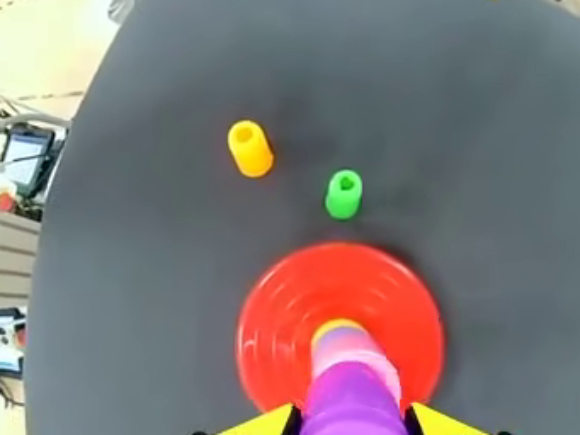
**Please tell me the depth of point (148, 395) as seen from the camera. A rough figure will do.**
Roughly 29 centimetres

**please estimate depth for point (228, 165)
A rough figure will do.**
Roughly 33 centimetres

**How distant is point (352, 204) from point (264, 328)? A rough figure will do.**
Roughly 12 centimetres

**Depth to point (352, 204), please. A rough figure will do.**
Roughly 28 centimetres

